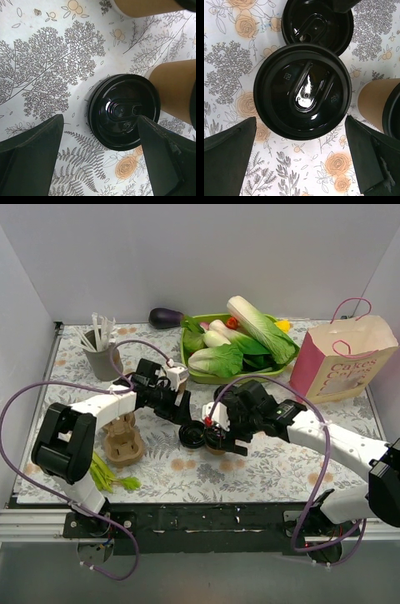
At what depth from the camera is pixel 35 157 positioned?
91 millimetres

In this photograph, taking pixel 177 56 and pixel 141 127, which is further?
pixel 177 56

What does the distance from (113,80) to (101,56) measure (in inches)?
1.55

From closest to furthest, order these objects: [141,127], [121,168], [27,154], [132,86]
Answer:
[27,154], [141,127], [132,86], [121,168]

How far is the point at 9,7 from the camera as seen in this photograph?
14.3 cm

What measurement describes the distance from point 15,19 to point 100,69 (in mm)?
98

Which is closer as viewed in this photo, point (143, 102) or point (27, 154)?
point (27, 154)

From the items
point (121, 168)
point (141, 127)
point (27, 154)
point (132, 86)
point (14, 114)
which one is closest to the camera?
point (27, 154)

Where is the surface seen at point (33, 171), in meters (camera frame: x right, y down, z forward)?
(-0.036, 0.041, 0.089)

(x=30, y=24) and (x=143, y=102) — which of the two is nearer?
(x=30, y=24)

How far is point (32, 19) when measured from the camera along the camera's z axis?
15.3 centimetres

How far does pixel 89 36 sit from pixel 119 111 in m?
0.093

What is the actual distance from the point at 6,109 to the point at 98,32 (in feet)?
0.417

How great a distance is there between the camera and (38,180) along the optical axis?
0.095 meters

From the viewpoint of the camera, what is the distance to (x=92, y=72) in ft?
0.621

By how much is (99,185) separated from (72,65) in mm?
174

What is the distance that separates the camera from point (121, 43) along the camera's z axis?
19.8 centimetres

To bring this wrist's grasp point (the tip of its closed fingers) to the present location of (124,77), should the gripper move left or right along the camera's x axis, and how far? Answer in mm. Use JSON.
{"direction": "right", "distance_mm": 26}

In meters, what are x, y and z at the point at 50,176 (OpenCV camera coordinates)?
(-0.035, 0.059, 0.119)

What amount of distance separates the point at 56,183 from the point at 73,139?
58 millimetres

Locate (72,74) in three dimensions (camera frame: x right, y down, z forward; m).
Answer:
(-0.028, -0.026, 0.180)

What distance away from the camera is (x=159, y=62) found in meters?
0.232

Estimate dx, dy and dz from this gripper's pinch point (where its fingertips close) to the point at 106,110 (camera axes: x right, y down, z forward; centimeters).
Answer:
(0.8, -0.5, 3.9)

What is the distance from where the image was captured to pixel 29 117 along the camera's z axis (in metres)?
0.169

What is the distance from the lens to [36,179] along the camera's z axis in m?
0.093

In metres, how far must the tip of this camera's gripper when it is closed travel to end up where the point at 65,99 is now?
0.054

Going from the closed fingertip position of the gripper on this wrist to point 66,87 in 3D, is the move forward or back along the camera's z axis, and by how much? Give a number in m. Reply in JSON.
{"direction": "forward", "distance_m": 0.030}
